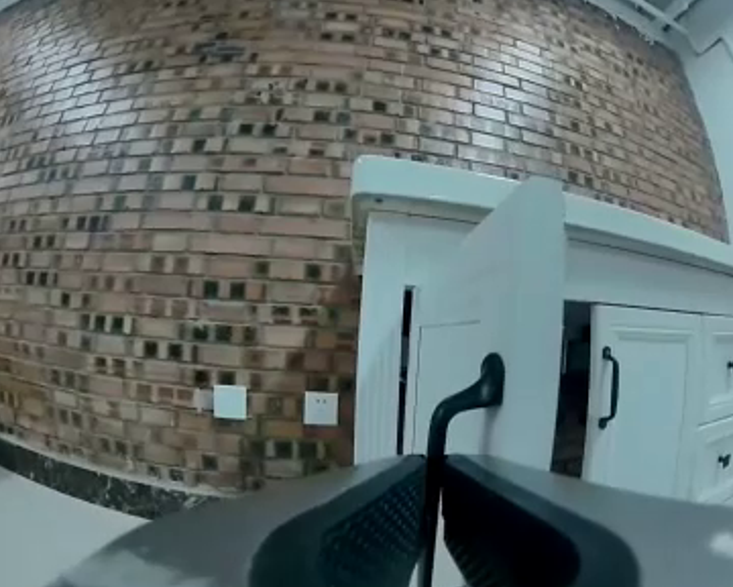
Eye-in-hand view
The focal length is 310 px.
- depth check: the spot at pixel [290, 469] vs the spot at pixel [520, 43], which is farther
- The spot at pixel [520, 43].
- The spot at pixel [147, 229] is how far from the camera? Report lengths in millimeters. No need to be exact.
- 829 mm.
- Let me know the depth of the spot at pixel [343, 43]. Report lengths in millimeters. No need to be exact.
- 904 mm.
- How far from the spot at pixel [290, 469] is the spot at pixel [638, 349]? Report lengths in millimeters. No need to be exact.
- 838 mm.
